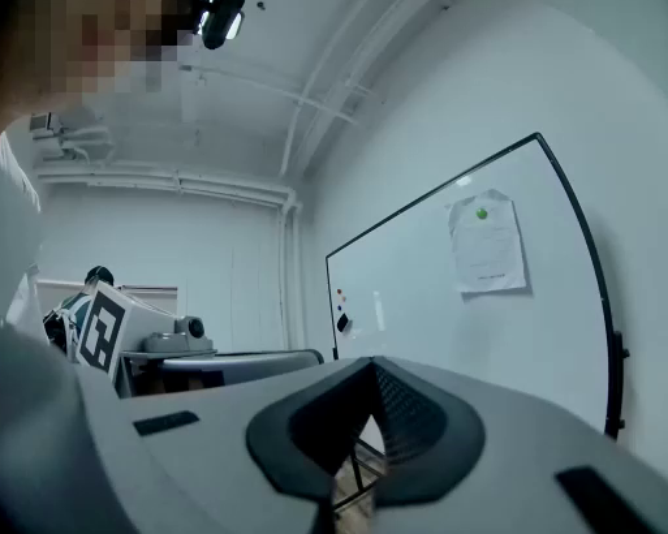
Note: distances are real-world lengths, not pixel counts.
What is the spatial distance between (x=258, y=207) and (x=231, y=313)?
1.28 meters

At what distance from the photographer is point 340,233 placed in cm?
192.4

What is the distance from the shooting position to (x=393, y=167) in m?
1.30

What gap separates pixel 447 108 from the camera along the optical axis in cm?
89.3

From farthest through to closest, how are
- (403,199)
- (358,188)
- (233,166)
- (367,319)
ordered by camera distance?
(233,166) → (358,188) → (403,199) → (367,319)

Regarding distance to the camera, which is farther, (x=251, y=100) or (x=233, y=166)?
(x=233, y=166)

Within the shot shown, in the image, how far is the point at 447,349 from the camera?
54.4 centimetres

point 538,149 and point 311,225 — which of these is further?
point 311,225

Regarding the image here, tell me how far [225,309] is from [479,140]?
245.9cm

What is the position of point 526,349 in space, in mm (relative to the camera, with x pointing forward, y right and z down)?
(337, 487, 221)

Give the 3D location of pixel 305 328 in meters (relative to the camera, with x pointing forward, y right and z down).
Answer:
(2.147, -0.327, 0.683)

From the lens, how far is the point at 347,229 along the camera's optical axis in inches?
71.78

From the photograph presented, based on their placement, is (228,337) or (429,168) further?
(228,337)

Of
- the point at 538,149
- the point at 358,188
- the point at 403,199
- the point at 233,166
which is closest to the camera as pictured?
the point at 538,149

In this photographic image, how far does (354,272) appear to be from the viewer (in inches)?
38.90

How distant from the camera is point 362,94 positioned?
1519 mm

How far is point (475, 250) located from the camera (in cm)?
48.4

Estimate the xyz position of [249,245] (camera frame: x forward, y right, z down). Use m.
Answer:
(2.212, -0.970, -0.242)

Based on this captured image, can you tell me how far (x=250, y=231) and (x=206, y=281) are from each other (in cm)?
74.6

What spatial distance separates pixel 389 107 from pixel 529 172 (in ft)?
4.95

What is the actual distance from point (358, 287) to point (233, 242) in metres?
1.77

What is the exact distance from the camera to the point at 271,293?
215.4cm

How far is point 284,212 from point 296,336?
1462mm
